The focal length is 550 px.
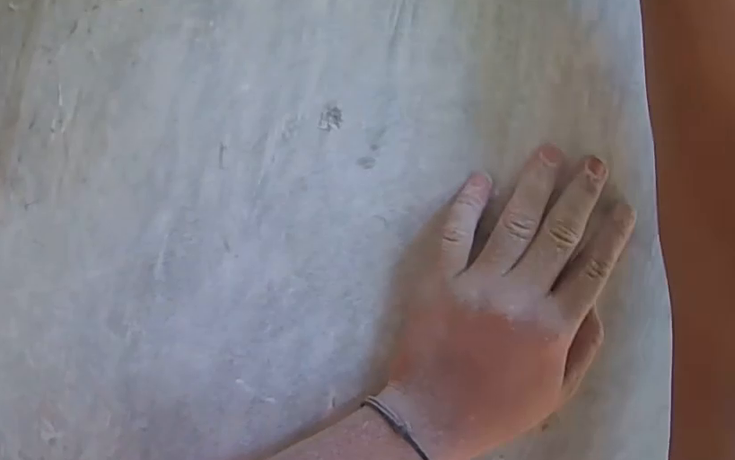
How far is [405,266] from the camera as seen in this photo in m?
0.268

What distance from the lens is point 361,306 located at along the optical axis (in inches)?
10.62

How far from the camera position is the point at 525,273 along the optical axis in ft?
0.740

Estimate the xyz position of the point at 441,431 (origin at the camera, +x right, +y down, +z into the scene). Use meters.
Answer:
(0.034, 0.085, 0.225)

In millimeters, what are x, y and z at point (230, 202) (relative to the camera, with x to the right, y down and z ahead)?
(-69, -14, 271)

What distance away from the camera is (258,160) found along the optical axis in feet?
0.880

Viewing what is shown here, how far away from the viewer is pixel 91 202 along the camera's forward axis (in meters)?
0.277

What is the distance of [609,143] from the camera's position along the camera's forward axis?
25.7cm

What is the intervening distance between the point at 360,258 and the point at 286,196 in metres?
0.047

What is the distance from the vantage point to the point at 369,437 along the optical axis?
224mm

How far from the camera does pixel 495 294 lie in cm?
22.6

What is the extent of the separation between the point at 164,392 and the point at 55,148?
0.501 feet

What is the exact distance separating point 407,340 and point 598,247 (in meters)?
0.097

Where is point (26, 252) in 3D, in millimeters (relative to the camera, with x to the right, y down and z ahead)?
(-200, 13, 281)

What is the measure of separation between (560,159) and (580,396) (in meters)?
0.120

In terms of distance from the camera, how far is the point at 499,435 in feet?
0.756
